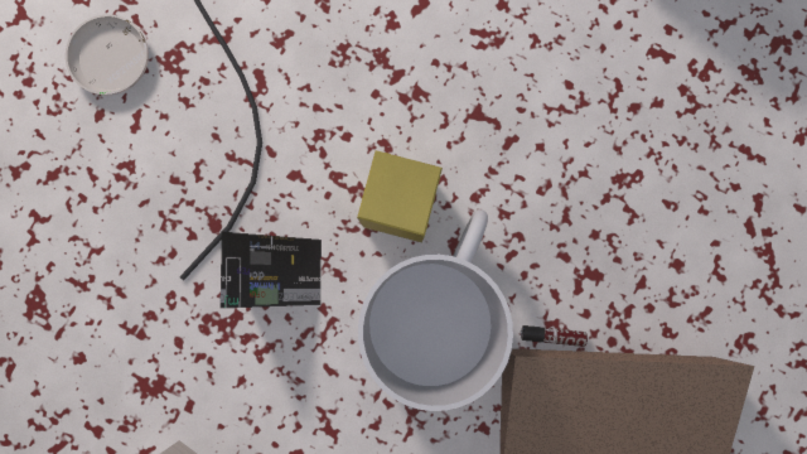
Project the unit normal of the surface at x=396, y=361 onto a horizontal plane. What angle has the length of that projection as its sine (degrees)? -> ~0°.
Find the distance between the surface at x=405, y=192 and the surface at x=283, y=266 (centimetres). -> ~10.0 centimeters.
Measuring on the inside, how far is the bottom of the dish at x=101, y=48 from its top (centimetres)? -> ~0.9 centimeters.
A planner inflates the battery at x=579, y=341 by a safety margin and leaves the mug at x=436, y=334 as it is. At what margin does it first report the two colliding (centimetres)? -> ~1.7 centimeters.
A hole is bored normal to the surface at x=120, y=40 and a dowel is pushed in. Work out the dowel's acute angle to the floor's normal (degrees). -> ~0°.
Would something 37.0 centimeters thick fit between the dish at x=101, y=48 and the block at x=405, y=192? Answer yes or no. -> No.
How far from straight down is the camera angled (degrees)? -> ~5°.
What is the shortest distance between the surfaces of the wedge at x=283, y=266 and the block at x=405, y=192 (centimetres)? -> ~3.1 centimeters.
